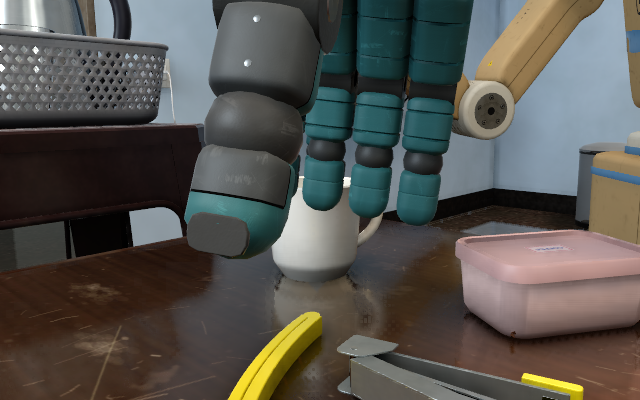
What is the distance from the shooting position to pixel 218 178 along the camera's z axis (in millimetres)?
146

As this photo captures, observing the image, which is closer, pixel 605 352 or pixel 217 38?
pixel 217 38

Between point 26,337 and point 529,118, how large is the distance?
2.950m

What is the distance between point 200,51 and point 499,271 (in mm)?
1543

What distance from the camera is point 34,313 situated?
35.4cm

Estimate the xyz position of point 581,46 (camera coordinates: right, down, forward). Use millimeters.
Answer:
(1288, -756, 2692)

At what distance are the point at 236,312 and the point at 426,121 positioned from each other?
0.169 m

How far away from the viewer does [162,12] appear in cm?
157.8

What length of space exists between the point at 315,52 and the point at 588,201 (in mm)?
2605

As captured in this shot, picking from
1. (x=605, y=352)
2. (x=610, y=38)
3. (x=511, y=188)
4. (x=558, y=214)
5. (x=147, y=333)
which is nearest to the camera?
(x=605, y=352)

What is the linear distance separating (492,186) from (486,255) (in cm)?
294.3

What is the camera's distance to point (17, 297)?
0.385 metres

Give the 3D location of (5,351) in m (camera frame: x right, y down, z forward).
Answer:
(-0.171, 0.083, 0.298)

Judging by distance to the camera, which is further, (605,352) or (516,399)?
(605,352)

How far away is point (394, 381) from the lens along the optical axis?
223 mm

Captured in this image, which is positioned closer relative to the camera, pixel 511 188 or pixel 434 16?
pixel 434 16

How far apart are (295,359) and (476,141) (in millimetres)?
2812

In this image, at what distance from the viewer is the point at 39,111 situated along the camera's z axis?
611 mm

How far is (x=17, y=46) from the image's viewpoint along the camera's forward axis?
1.898 feet

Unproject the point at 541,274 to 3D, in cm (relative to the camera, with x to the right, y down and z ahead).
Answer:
(11.6, 3.9, 28.7)

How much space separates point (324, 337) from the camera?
0.311 m

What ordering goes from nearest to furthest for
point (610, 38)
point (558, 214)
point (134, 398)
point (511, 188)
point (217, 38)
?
point (217, 38), point (134, 398), point (610, 38), point (558, 214), point (511, 188)

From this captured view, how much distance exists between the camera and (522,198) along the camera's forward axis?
2.994 m
